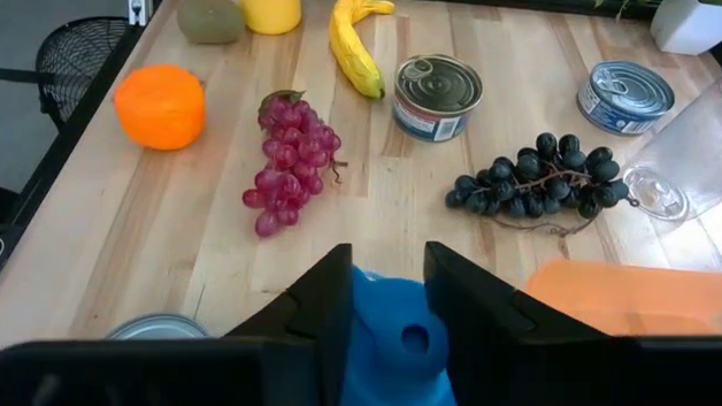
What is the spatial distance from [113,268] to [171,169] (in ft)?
0.320

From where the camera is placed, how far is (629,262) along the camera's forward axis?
0.321 m

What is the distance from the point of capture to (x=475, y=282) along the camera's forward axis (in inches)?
3.17

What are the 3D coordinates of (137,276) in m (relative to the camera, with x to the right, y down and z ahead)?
(-0.171, 0.056, 0.285)

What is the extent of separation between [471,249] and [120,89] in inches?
12.88

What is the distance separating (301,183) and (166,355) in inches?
10.53

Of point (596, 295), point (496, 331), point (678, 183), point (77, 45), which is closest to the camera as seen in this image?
point (496, 331)

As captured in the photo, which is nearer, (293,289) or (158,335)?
(293,289)

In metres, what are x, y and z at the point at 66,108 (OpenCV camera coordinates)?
(-0.830, -0.265, 1.037)

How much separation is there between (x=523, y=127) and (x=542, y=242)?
137 mm

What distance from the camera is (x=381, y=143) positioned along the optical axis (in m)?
0.372

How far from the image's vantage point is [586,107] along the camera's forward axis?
40.7cm

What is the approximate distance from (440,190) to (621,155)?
0.669 feet

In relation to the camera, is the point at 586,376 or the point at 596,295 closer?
the point at 586,376

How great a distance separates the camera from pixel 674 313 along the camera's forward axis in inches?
11.59

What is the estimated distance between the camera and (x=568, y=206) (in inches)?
13.22

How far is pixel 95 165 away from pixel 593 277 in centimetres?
41.4

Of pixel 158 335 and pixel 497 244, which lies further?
pixel 497 244

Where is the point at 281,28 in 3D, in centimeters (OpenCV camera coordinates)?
(-9.6, -20.9, 44.4)

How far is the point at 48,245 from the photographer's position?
0.959 feet

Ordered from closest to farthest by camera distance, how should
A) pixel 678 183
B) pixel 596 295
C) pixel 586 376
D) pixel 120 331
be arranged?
pixel 586 376, pixel 120 331, pixel 596 295, pixel 678 183

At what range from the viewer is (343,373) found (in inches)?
3.36

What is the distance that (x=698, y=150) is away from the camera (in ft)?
0.953
